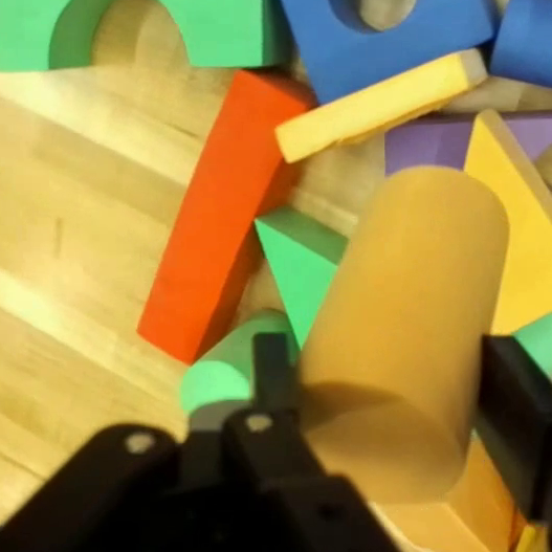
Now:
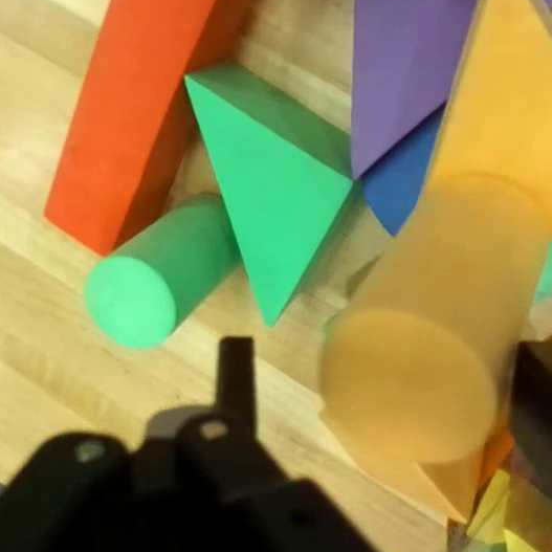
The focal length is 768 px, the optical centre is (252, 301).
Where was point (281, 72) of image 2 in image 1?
[326, 212]
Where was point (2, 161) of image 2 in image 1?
[94, 291]
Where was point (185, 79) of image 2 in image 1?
[255, 221]
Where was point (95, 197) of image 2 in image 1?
[180, 315]
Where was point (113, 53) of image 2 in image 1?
[197, 205]
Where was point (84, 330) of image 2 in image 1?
hidden
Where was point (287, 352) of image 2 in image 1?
hidden
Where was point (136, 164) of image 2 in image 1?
[214, 288]
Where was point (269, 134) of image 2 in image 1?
[322, 260]
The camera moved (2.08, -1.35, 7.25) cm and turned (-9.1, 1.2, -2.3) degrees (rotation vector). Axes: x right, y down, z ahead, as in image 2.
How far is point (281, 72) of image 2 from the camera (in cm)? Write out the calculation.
In image 1: (326, 212)
Lens distortion: small
With the camera's turn undone = (326, 212) rotated by (9.1, -1.2, 2.3) degrees = (318, 88)
Shift in x = 318 - 281 = 37 px
Pixels from centre = 318 - 252 = 66 px
Depth = (focal length * move right - pixels from centre * move ahead) / shift = (768 * 2.08 - 66 * 7.25) / 37 = (1597.44 - 478.5) / 37 = 1118.94 / 37 = 30.2 cm
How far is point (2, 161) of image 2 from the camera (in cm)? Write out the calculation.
In image 1: (94, 291)
Lens distortion: small
With the camera's turn undone = (94, 291) rotated by (9.1, -1.2, 2.3) degrees = (78, 161)
Shift in x = 78 - 2 = 76 px
Pixels from centre = 78 - 252 = -174 px
Depth = (focal length * move right - pixels from centre * move ahead) / shift = (768 * 2.08 - (-174) * 7.25) / 76 = (1597.44 - (-1261.5)) / 76 = 2858.94 / 76 = 37.6 cm
